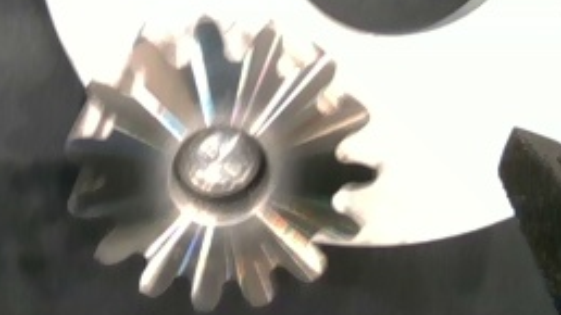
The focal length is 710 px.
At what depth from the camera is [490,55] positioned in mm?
148

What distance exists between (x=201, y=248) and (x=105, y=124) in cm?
2.5

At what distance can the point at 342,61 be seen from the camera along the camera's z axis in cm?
14.3

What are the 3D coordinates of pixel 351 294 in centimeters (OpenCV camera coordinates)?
(1.5, 3.2, 16.6)

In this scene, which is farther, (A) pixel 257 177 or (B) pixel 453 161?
(B) pixel 453 161

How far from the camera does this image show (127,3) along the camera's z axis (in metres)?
0.134

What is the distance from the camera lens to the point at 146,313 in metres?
0.160

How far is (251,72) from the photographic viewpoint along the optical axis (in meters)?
0.110

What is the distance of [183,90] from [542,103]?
0.259 ft

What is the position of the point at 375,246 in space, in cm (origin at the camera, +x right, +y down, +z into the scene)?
(2.0, 2.0, 16.3)

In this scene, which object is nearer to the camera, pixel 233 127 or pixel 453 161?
pixel 233 127

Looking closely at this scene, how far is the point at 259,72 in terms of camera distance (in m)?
0.110

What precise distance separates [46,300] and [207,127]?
0.073 meters

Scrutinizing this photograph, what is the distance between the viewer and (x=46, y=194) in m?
0.149

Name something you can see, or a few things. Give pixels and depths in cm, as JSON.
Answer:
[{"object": "smaller gear", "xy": [220, 168], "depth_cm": 11.2}]

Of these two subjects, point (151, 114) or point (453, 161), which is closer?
point (151, 114)

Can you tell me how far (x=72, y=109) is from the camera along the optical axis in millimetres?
145
